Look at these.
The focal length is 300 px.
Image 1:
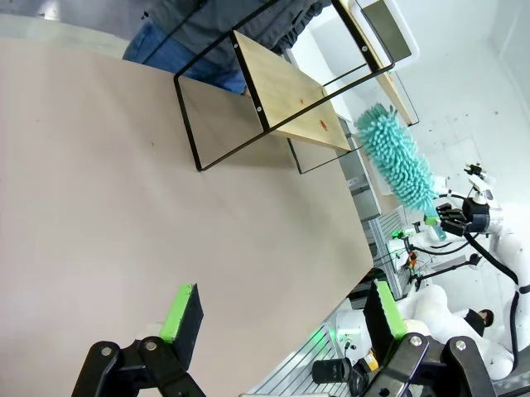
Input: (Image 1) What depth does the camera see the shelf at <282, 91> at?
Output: ~1.7 feet
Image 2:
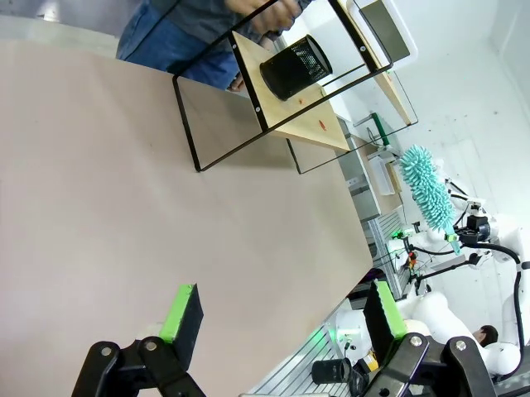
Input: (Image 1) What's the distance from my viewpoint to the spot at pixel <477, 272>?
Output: ~9.5 feet
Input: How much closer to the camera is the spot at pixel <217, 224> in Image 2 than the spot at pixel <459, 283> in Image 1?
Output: 8.2 feet
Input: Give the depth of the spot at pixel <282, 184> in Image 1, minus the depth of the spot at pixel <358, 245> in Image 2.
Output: -1.1 feet
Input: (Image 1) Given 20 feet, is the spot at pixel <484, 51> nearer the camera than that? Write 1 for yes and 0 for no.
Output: 1
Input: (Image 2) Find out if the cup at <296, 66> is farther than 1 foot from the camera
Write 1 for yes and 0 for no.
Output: 1
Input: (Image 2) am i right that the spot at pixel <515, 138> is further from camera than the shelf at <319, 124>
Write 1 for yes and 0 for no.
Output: 1
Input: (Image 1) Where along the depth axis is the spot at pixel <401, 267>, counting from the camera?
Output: ~7.7 feet
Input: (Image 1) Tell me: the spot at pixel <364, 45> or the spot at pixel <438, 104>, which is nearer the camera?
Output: The spot at pixel <364, 45>
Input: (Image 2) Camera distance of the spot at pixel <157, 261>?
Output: ~1.3 feet
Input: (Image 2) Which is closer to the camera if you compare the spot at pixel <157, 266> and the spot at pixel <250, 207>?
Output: The spot at pixel <157, 266>
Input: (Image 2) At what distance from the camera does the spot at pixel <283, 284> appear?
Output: ~2.1 feet
